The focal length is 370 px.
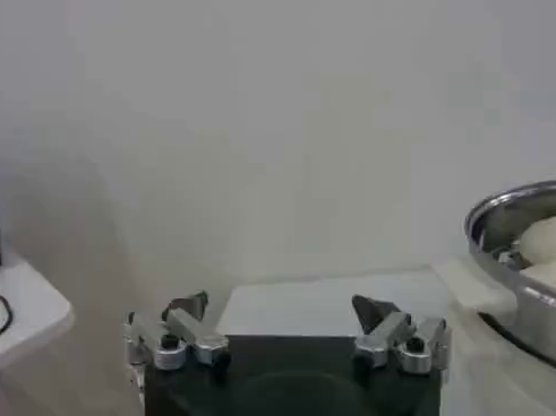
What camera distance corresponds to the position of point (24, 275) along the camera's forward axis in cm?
54.1

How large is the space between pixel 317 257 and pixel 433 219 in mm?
234

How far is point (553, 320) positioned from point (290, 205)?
0.49 meters

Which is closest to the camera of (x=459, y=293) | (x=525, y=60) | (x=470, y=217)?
(x=459, y=293)

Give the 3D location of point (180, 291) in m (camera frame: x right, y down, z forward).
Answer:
(-0.227, 0.194, 0.861)

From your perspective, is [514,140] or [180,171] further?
[180,171]

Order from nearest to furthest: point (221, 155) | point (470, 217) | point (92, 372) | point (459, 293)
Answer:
point (459, 293), point (470, 217), point (221, 155), point (92, 372)

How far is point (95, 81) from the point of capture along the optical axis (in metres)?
0.71

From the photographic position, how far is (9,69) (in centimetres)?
72.6

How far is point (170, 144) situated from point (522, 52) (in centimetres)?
62.1

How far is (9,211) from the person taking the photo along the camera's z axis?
0.84 metres

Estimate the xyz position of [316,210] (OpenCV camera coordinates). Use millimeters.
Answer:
(76, 6, 743)

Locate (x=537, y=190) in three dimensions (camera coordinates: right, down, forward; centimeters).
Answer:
(32.4, -2.2, 47.6)

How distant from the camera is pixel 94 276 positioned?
0.88 metres

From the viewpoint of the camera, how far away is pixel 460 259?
1.315 ft

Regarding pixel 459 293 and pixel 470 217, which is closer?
pixel 459 293

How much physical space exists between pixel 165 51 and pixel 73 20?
187 mm

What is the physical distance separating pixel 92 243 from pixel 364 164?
0.63 m

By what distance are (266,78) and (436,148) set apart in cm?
32.5

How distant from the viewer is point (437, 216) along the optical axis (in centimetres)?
71.3

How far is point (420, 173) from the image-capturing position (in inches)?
27.07

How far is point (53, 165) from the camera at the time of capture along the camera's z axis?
0.79 metres
